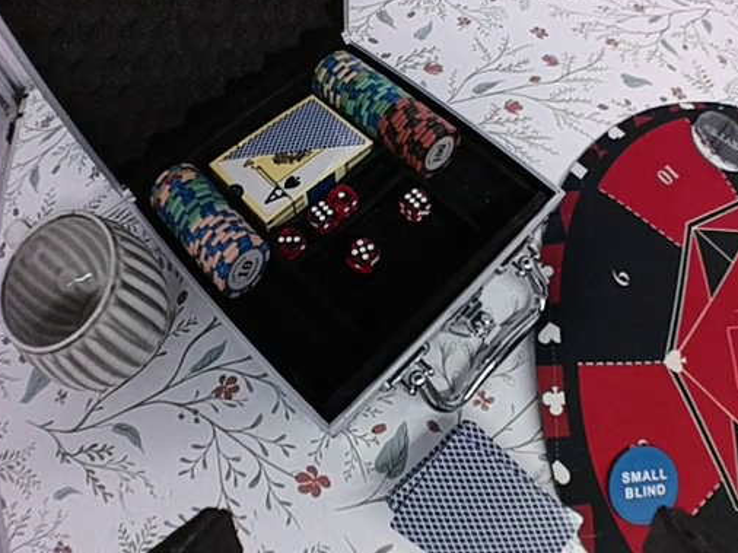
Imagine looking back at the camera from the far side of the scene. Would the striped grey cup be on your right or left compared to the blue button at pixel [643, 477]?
Right
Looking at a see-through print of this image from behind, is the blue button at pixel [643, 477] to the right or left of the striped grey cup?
Left
